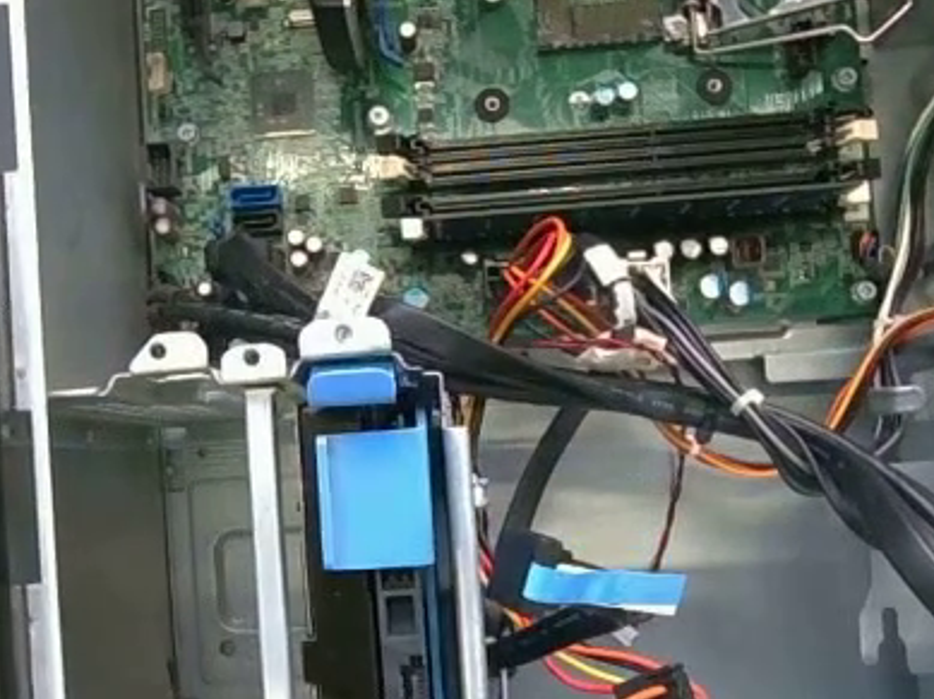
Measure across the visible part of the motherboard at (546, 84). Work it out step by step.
Physical size ~ 24.4 cm
Opposite edges: (142, 84), (867, 84)
Size in pixels = 867 - 142 = 725 px
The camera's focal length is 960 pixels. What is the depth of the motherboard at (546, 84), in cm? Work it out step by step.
Distance from the camera = focal length * physical size / size in pixels = 960 * 24.4 / 725 = 32.3 cm
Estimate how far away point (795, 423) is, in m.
0.260
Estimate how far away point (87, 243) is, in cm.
25.6
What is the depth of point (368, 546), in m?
0.181
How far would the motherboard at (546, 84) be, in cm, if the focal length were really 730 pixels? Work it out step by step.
Distance from the camera = focal length * physical size / size in pixels = 730 * 24.4 / 725 = 24.6 cm
